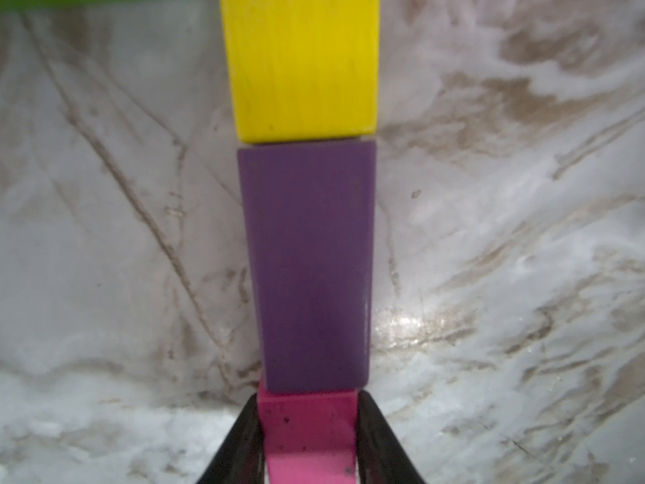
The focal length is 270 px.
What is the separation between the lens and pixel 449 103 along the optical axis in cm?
6.9

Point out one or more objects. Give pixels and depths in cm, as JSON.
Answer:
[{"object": "pink block", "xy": [306, 422], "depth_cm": 7.7}, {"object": "yellow block", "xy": [299, 67], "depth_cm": 5.2}, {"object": "purple block", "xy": [308, 268], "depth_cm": 6.3}]

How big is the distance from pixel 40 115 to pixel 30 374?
77 millimetres

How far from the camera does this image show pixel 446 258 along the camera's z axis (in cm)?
8.1

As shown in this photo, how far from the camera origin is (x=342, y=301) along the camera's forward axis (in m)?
0.066

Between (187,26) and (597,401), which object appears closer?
(187,26)

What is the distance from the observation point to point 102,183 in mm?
68

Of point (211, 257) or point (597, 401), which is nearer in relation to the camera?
point (211, 257)

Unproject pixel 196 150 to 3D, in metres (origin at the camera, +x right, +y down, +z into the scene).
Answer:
(-0.032, -0.021, 0.067)

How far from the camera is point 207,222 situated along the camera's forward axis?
0.239 ft

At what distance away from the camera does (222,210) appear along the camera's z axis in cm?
7.2

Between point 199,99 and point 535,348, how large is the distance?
0.404 feet

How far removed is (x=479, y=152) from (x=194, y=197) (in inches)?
2.96

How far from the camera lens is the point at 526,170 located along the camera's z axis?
0.075 m

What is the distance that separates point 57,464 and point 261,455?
0.277 ft

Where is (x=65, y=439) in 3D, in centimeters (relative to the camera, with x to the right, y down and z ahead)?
(-9.3, 6.7, 9.2)

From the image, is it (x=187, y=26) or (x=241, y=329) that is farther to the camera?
(x=241, y=329)

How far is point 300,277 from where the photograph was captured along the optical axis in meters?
0.063
